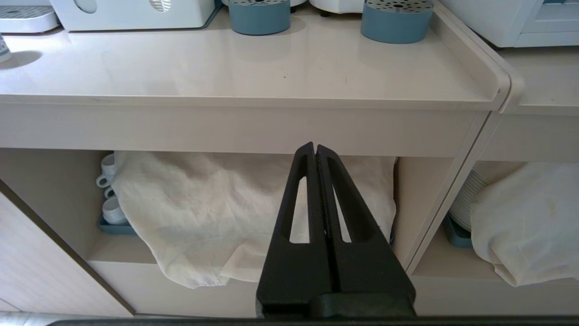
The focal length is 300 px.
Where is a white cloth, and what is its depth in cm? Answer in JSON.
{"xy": [200, 198], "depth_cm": 71.2}
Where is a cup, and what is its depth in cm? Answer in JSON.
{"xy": [113, 214], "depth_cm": 78.2}
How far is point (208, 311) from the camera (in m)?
0.952
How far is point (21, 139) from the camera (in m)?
0.474
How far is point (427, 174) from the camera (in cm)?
55.8
